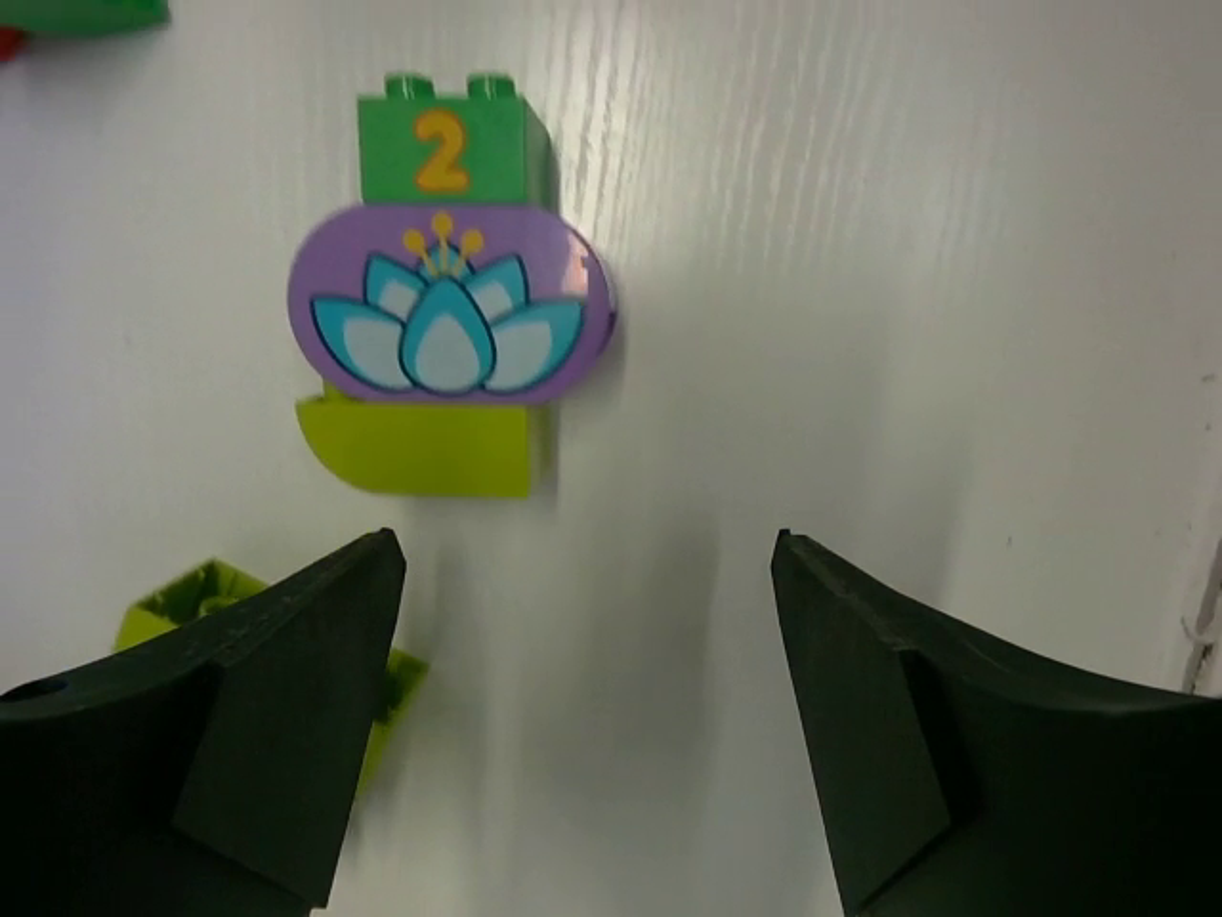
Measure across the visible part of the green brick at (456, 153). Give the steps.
True span ≈ 1.9 cm
Edge pixels: (456, 96), (456, 201)
Span in the image = 201 − 96 = 105 px
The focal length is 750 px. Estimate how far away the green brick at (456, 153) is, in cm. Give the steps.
Distance = focal length × true span / span in the image = 750 × 1.9 / 105 = 13.6 cm
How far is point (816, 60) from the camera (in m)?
0.159
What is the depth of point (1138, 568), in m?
0.178
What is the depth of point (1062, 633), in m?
0.183
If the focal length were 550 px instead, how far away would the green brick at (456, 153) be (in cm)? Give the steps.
Distance = focal length × true span / span in the image = 550 × 1.9 / 105 = 10.0 cm
